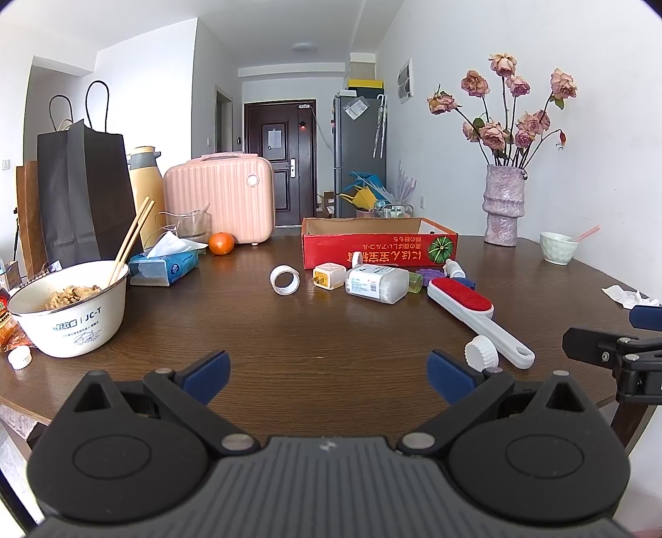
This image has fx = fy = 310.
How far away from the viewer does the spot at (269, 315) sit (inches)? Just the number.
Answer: 17.1
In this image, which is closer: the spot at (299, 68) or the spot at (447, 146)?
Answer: spot at (447, 146)
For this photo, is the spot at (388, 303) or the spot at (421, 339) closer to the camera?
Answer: spot at (421, 339)
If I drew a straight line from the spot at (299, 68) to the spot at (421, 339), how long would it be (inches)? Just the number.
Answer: 195.5
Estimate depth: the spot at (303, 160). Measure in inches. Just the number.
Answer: 190.0
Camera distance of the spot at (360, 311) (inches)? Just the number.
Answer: 17.5
